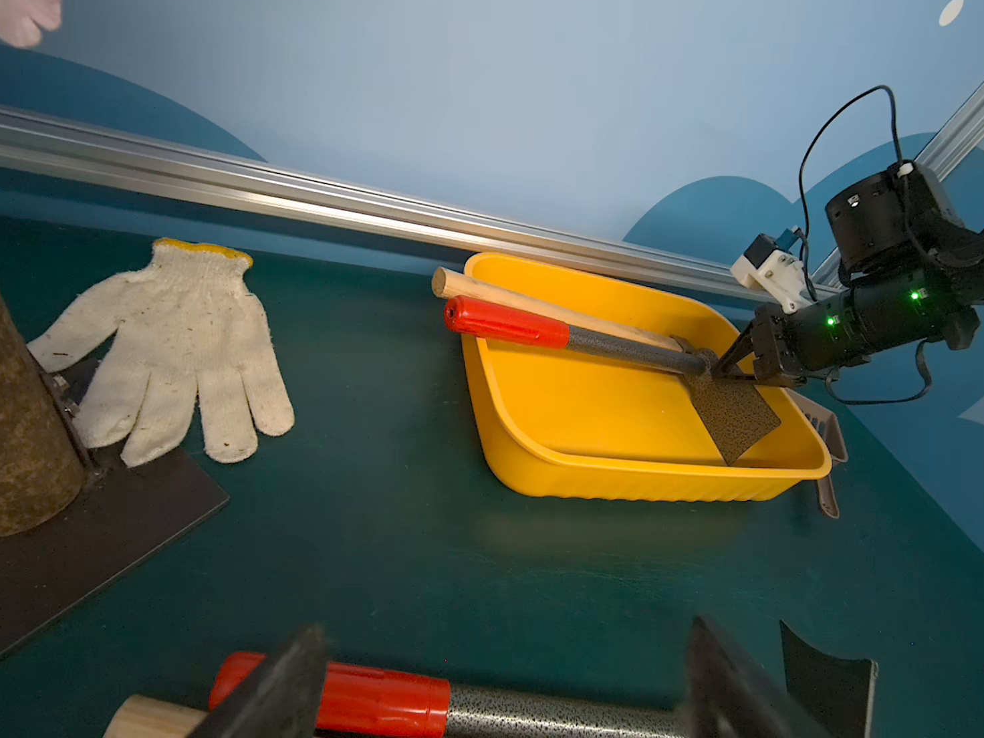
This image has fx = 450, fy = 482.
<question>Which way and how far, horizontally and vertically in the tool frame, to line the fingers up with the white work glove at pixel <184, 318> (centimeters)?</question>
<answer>left by 24.2 centimetres, down by 3.2 centimetres</answer>
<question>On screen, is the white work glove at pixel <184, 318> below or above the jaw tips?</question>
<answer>above</answer>
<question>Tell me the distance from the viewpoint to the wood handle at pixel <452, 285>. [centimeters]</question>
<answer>34.4 centimetres</answer>
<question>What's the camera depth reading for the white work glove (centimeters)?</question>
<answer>34.1 centimetres</answer>
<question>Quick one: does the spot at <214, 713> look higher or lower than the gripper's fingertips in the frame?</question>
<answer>lower</answer>
